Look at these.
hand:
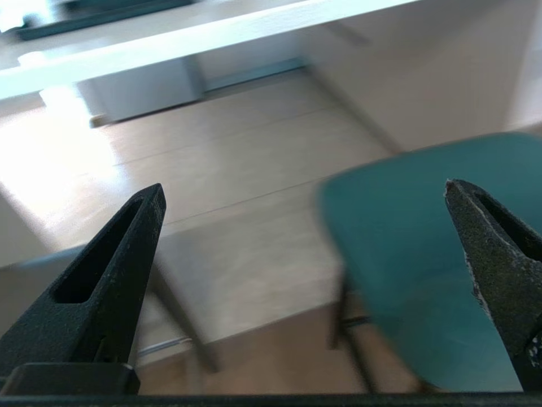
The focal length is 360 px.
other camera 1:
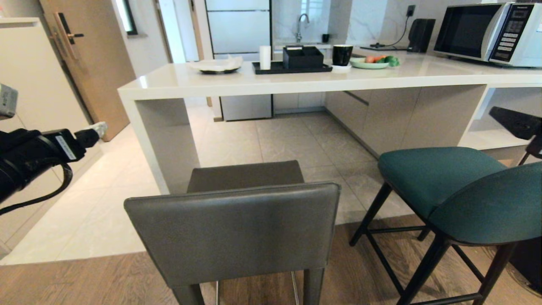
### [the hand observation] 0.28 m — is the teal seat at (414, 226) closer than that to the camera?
no

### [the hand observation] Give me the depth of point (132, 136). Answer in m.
2.11

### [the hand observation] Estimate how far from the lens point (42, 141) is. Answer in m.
2.23

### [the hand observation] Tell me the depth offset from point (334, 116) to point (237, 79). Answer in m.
0.51

